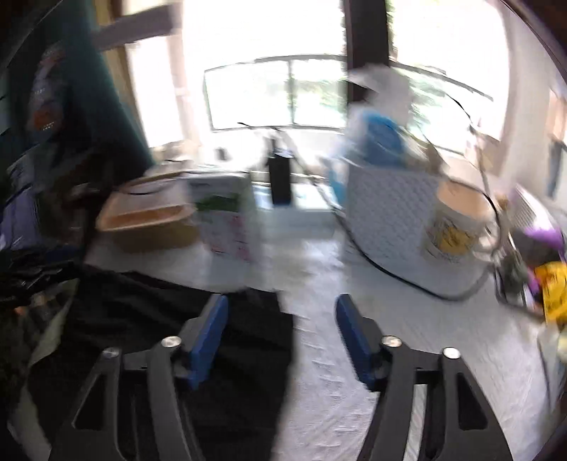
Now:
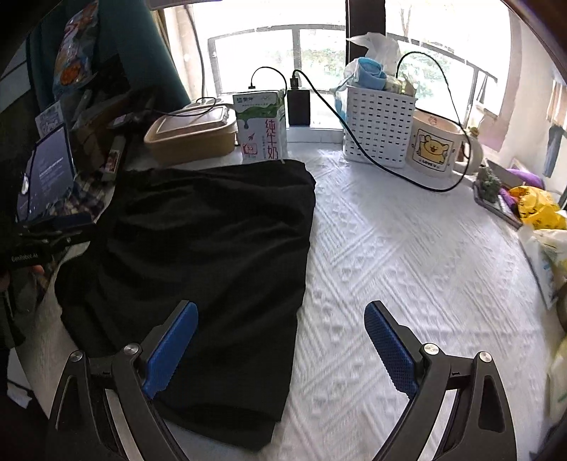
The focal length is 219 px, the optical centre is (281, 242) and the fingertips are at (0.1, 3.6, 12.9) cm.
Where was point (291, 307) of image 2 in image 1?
out of view
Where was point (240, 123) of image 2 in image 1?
[200, 215]
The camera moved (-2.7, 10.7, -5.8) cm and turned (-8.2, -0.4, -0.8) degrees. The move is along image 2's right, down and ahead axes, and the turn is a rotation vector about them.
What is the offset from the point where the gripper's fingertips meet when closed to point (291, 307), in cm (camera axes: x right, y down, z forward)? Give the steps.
In image 1: out of view, so can't triangulate
Depth ≈ 15.2 cm
Right of the camera ≈ 0.7 cm
Down from the camera ≈ 4.7 cm
Offset = (right, down, depth) − fingertips = (0.7, 4.7, 15.2) − (0.1, 3.6, 12.9) = (0.6, 1.1, 2.3) cm
Would closing now pinch that exact spot? no
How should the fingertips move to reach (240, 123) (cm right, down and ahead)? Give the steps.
In image 1: (200, 215)
Lens distortion: too large to triangulate
Depth ≈ 27.3 cm
Right of the camera ≈ -5.8 cm
Down from the camera ≈ -16.8 cm
Offset = (right, down, depth) − fingertips = (-5.8, -16.8, 27.3) − (0.1, 3.6, 12.9) = (-5.9, -20.4, 14.4) cm
Would closing now pinch that exact spot? no
